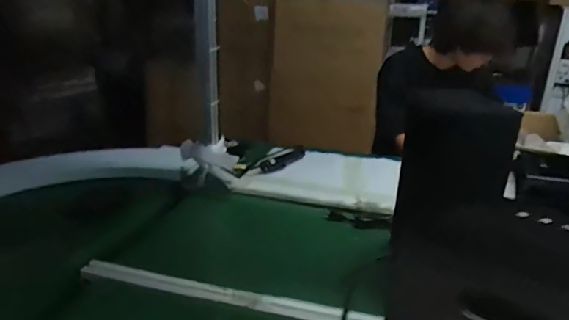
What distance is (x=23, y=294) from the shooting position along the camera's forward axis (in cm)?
87.8

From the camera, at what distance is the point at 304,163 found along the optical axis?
4.691 ft

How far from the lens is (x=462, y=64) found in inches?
58.79

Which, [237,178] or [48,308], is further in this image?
[237,178]

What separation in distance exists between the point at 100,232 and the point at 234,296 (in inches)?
14.82

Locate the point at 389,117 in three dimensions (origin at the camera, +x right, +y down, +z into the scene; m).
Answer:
(0.403, -0.164, 1.721)

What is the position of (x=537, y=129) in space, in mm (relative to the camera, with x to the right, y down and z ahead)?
(1077, -130, 1915)

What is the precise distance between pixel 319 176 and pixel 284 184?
0.120 m

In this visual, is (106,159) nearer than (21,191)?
No

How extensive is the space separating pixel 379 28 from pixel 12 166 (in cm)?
184.5

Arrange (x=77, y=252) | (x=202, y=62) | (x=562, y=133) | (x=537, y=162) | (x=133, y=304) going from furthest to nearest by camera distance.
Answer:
1. (x=562, y=133)
2. (x=537, y=162)
3. (x=202, y=62)
4. (x=77, y=252)
5. (x=133, y=304)

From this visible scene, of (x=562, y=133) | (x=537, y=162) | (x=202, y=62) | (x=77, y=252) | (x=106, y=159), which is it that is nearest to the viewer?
(x=77, y=252)

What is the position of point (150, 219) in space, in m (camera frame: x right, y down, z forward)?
(-0.320, 0.143, 1.074)

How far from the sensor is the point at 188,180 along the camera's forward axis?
4.496 feet

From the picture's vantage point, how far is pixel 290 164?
140.5 centimetres

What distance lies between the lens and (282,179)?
1318 millimetres

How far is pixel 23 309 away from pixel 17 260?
0.128 meters

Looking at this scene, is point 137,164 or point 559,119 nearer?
point 137,164

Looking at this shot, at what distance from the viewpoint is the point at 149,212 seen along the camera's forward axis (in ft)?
3.575

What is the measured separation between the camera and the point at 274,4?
7.667ft

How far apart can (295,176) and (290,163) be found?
79 millimetres

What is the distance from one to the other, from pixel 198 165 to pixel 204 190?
17.4 cm

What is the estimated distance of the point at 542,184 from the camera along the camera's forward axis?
4.076ft
